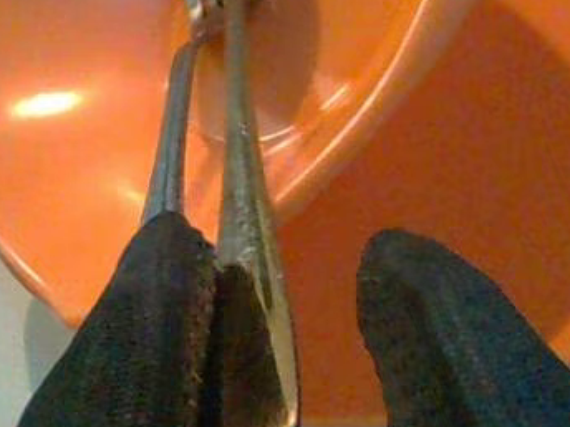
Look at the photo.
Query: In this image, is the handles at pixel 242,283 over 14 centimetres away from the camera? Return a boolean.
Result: False
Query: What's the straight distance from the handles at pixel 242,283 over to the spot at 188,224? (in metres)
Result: 0.012 metres
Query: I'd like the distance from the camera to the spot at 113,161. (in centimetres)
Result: 19.1 centimetres
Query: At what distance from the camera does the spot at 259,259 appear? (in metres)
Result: 0.098 metres
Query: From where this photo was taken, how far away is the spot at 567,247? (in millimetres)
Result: 124 millimetres
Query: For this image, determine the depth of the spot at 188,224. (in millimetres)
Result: 96 millimetres
